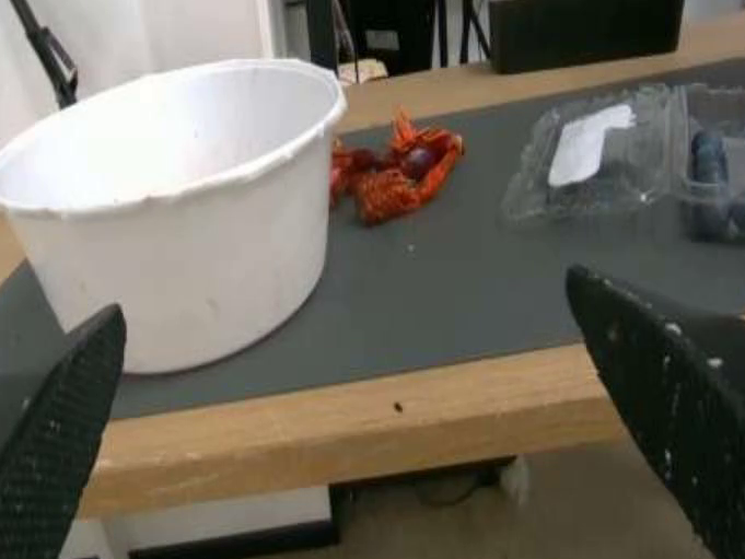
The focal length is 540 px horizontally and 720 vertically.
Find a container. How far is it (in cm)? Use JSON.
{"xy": [167, 198], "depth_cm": 25.0}
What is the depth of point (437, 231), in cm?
39.1
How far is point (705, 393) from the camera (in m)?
0.080
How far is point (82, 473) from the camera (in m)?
0.096
